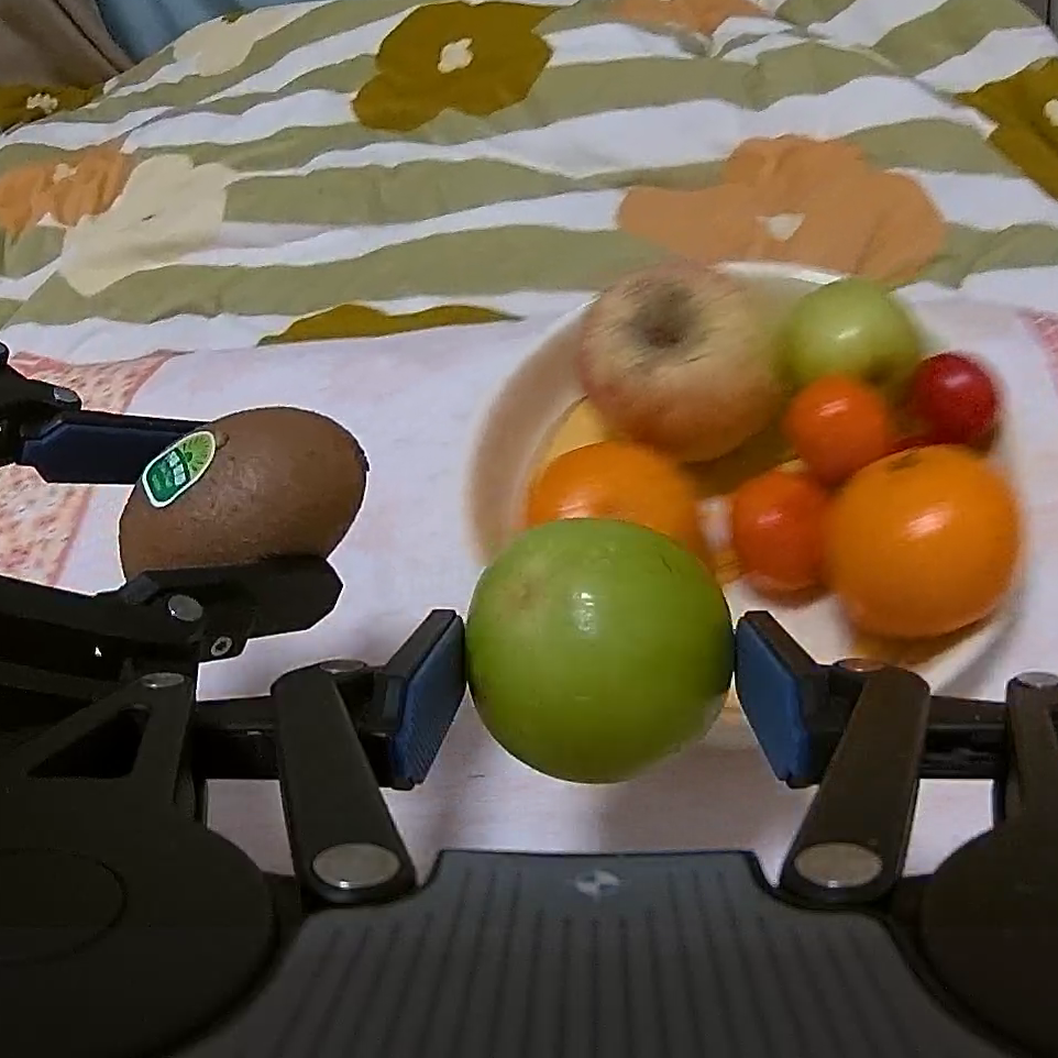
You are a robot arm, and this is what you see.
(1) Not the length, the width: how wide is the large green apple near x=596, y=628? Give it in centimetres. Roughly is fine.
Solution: roughly 4 centimetres
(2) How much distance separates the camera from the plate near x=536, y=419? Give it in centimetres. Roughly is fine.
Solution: roughly 32 centimetres
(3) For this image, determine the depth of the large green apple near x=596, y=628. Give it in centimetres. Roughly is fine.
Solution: roughly 13 centimetres
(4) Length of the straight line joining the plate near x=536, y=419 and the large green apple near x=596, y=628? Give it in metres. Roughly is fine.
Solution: roughly 0.20 metres
